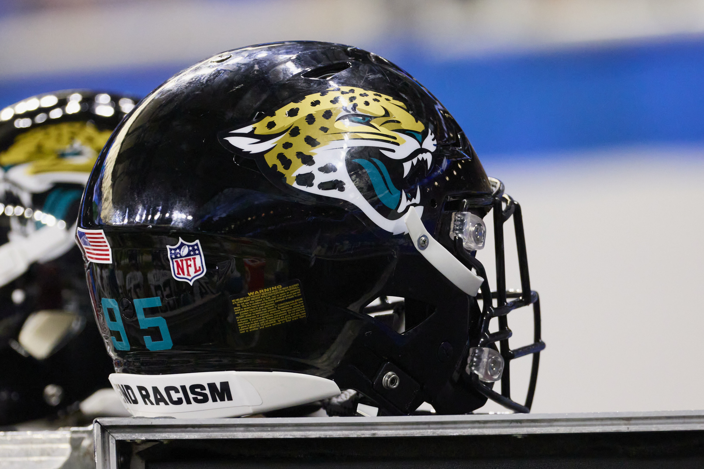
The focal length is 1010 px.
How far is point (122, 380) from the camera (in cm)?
75.7
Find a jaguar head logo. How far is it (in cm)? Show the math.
Pixel: (346, 150)
Endpoints: (224, 131), (429, 172)
Apparent span = sqrt((429 - 224)^2 + (172 - 131)^2) = 209 px
Physical span ≈ 15.3 cm
Depth = focal length * physical span / apparent span = 1010 * 15.3 / 209 = 73.9 cm
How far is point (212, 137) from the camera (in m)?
0.739
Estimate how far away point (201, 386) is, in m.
0.730
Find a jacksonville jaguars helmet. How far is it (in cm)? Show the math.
Pixel: (299, 242)
Endpoints: (84, 196), (535, 298)
Apparent span = sqrt((535 - 84)^2 + (298 - 196)^2) = 462 px
Physical span ≈ 34.0 cm
Depth = focal length * physical span / apparent span = 1010 * 34.0 / 462 = 74.3 cm
